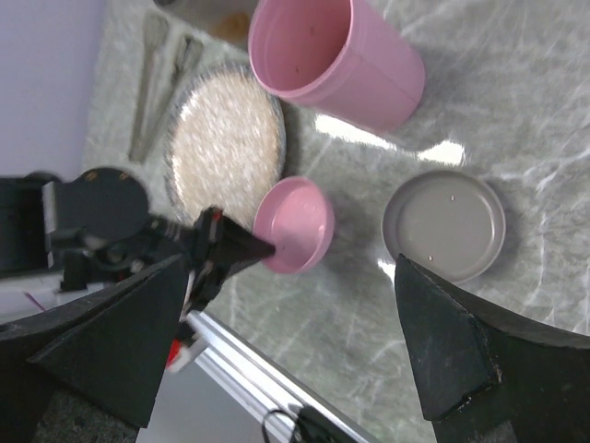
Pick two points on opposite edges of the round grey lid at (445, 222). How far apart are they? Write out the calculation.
Actual size ≈ 11.0 cm
Edges: (390, 200), (501, 245)
Apparent size = √((501 - 390)² + (245 - 200)²) = 120 px
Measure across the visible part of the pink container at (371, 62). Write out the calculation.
Actual size ≈ 18.3 cm
Edges: (251, 24), (423, 85)
Apparent size = √((423 - 251)² + (85 - 24)²) = 182 px
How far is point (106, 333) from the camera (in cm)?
8.9
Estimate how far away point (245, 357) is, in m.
0.540
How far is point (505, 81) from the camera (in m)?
0.338
